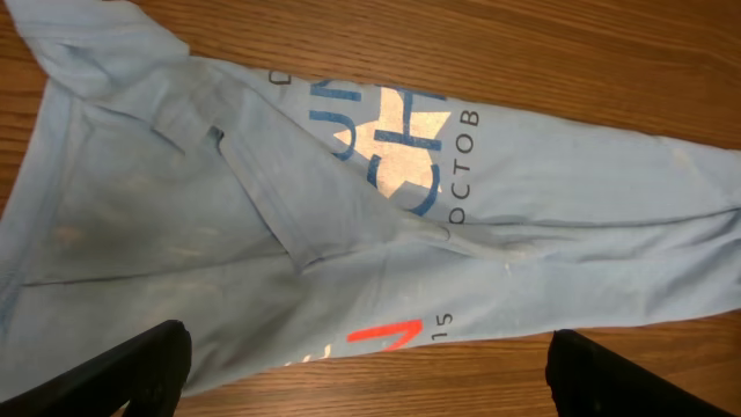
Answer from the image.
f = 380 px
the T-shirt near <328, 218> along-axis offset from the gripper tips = 14.9 cm
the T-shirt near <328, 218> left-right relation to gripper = left
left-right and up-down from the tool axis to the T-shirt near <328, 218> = 2.8 cm left, then 4.2 cm down
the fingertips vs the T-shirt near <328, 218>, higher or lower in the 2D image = lower
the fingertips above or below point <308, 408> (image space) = above
